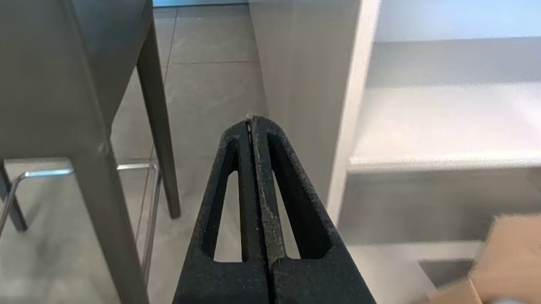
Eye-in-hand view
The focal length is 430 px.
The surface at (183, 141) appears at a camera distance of 1272 millimeters.
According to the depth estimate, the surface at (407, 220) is 905 millimeters from the camera.
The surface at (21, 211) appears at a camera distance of 955 millimeters.
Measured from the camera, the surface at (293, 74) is 789 millimeters away.
